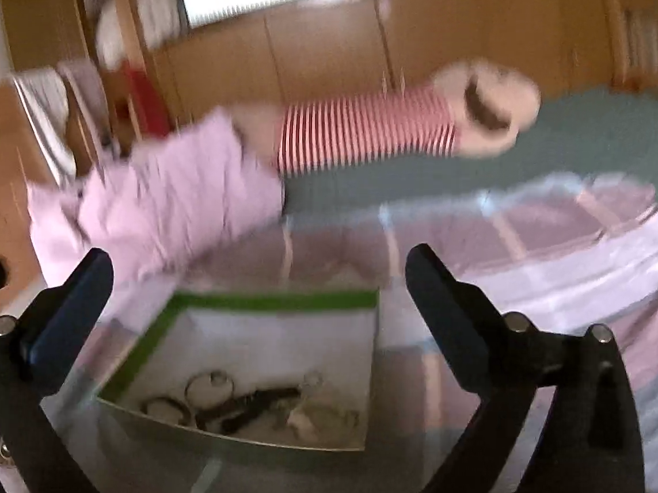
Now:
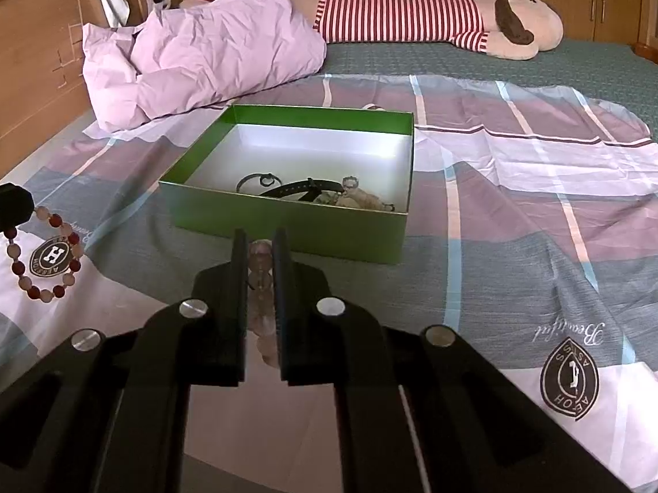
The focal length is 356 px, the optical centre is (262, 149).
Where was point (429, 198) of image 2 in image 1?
[403, 384]
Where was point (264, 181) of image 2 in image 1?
[215, 380]
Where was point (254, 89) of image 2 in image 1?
[207, 252]
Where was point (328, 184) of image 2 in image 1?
[280, 392]
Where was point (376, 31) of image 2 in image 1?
[339, 154]
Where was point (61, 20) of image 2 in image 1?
[3, 180]
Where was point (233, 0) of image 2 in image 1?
[179, 148]
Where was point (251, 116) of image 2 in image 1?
[200, 303]
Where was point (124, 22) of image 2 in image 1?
[71, 175]
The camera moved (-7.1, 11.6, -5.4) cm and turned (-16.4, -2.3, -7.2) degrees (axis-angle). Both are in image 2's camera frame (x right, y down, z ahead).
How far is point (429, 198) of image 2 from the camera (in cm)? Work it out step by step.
Match in image 1: (403, 384)
Lens distortion: too large to triangulate
Depth: about 40.7 cm
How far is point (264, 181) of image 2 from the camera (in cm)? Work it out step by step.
Match in image 1: (215, 380)
Lens distortion: too large to triangulate
Depth: about 48.8 cm
